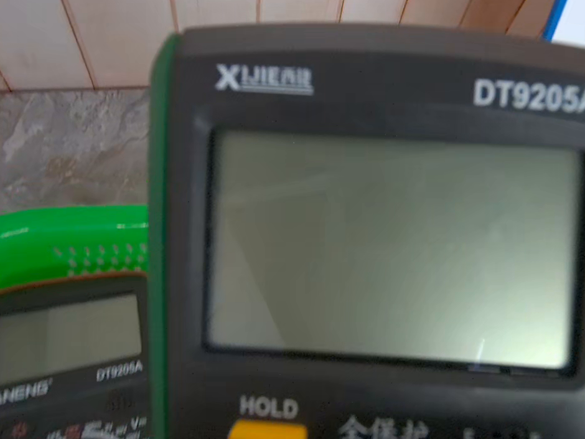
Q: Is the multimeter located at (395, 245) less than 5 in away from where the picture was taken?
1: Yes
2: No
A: 1: Yes
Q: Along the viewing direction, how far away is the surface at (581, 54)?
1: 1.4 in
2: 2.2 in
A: 2: 2.2 in
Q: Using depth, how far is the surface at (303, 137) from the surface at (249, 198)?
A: 0.5 in
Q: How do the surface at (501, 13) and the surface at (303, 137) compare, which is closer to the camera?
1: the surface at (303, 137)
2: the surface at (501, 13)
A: 1: the surface at (303, 137)
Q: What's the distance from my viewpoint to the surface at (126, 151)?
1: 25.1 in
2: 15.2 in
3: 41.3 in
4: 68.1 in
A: 2: 15.2 in
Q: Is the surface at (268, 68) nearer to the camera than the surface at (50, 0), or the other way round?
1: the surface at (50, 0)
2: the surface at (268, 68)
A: 2: the surface at (268, 68)
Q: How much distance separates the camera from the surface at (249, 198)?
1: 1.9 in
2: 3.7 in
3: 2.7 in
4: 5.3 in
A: 3: 2.7 in
